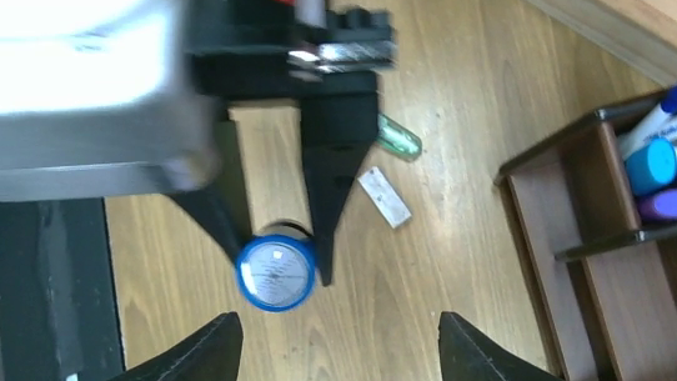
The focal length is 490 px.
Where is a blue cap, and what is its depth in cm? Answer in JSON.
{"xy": [650, 165], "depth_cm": 26.8}
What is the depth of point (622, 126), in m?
0.30
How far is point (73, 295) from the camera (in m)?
0.47
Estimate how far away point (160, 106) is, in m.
0.07
